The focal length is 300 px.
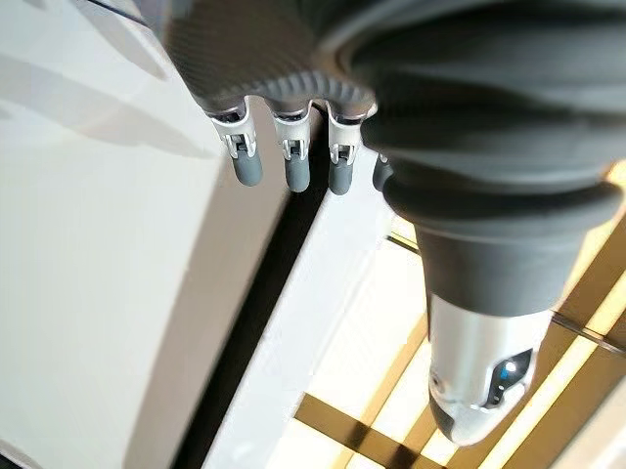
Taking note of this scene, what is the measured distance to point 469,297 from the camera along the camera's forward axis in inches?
2.74

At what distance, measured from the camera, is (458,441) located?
0.09 m

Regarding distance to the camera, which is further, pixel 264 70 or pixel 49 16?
pixel 49 16

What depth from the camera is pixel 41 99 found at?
0.544ft

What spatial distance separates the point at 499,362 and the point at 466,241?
3.6 centimetres

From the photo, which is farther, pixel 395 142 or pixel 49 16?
pixel 49 16

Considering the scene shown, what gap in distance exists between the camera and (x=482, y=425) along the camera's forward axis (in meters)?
0.09

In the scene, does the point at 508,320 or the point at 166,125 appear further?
the point at 166,125

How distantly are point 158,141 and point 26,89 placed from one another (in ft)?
0.25

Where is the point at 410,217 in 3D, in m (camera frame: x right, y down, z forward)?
(0.021, -0.008, 0.068)

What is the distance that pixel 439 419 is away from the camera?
94mm

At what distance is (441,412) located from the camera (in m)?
0.09

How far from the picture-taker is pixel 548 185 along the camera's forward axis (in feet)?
0.18

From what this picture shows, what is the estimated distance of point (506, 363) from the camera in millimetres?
76

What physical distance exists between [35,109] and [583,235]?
0.25 m

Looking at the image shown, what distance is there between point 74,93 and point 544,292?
0.23 meters

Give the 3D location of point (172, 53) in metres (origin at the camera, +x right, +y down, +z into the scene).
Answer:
(-0.038, -0.051, 0.078)

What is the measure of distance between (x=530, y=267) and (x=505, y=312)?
12 mm

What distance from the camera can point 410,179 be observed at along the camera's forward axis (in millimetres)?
65

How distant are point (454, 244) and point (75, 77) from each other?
0.681ft

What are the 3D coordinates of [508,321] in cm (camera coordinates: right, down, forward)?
(4.3, 1.6, 7.0)
